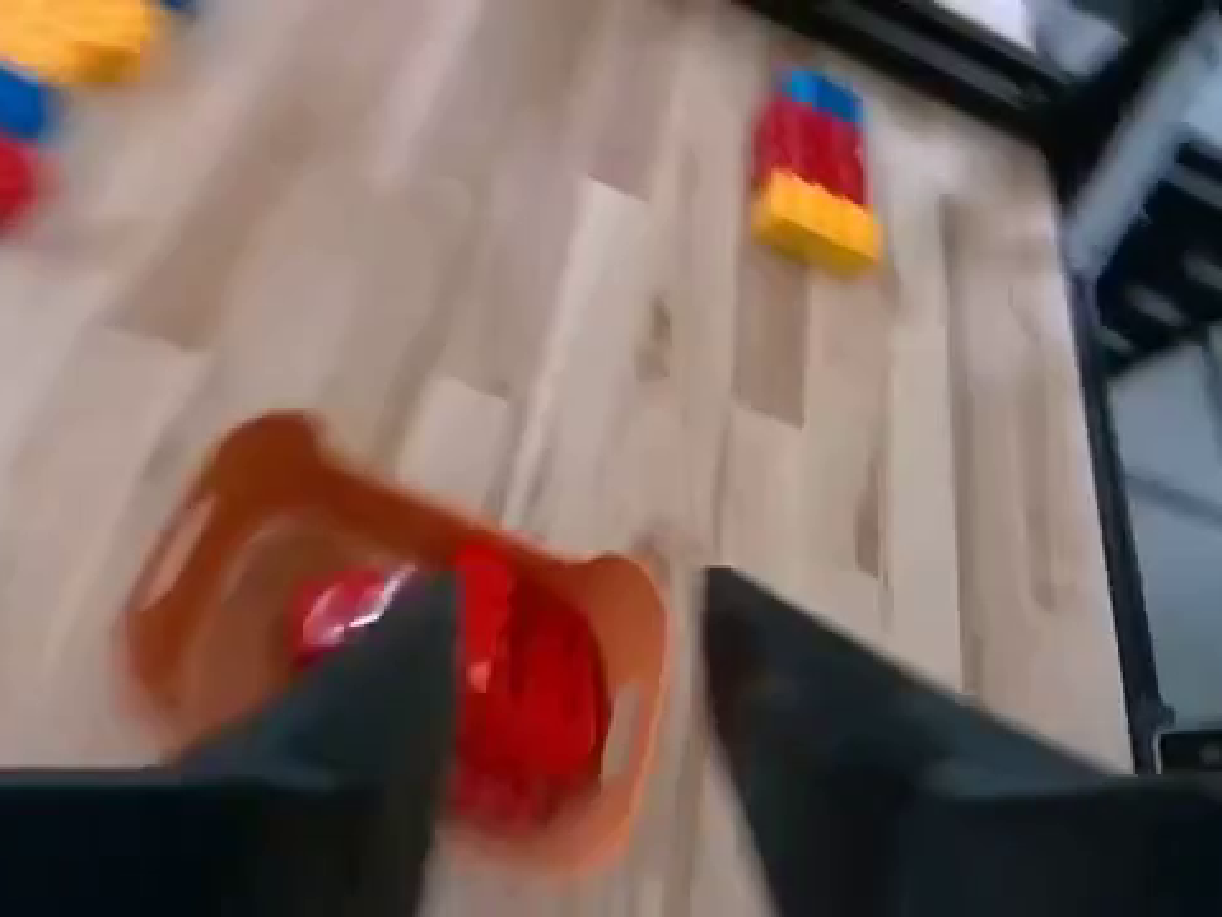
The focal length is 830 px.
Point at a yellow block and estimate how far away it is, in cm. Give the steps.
Pixel: (808, 220)
Opposite edges: (756, 197), (878, 255)
Apparent span = √((878 - 756)² + (255 - 197)²) = 135 px
True span ≈ 7.2 cm
Distance = focal length × true span / apparent span = 830 × 7.2 / 135 = 44.3 cm
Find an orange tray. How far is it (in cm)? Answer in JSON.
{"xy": [283, 518], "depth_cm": 30.1}
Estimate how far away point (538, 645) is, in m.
0.275
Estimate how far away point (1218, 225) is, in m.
0.590
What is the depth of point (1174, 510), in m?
1.578
